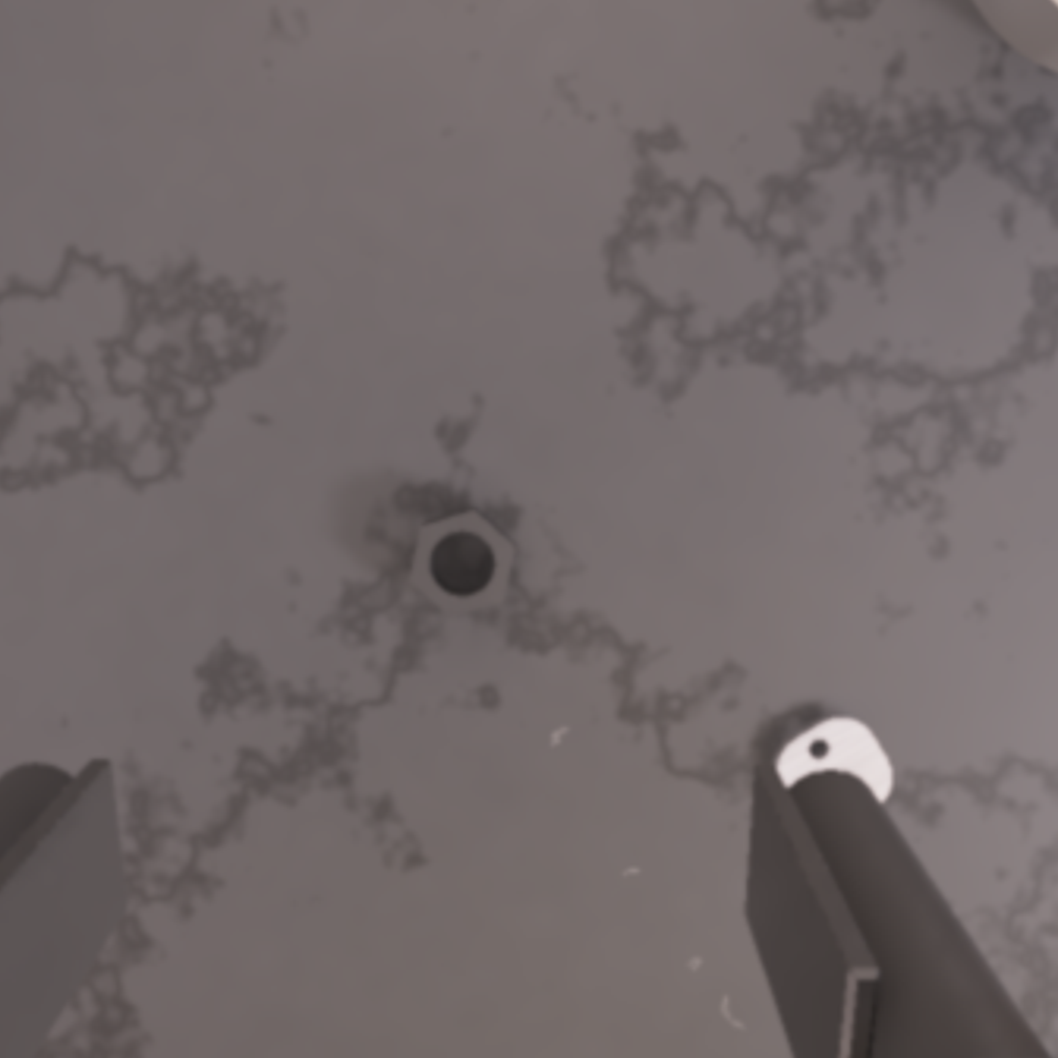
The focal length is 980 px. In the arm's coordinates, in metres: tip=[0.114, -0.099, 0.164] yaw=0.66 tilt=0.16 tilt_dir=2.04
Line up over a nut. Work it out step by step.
Nut: pixel (439, 584)
Spot straight below the gripper: (459, 673)
Gap right in the picture ≈ -0.003 m
Gap up in the picture ≈ 0.017 m
Picture right, in the arm's axes = (cos(yaw), sin(yaw)) = (cos(0.66), sin(0.66)) = (0.790, 0.613)
Picture up, in the arm's axes = (-sin(yaw), cos(yaw)) = (-0.613, 0.790)
Move = gap right × picture right + gap up × picture up = -0.003 × (0.790, 0.613) + 0.017 × (-0.613, 0.790) = (-0.013, 0.012) m
Target = tip + move = (0.114, -0.099) + (-0.013, 0.012) = (0.101, -0.087) m
Distance to move = √((-0.013)² + 0.012²) = 0.018 m
Lined up before moving (within 0.02 m)? 0.018 < 0.02, so yes
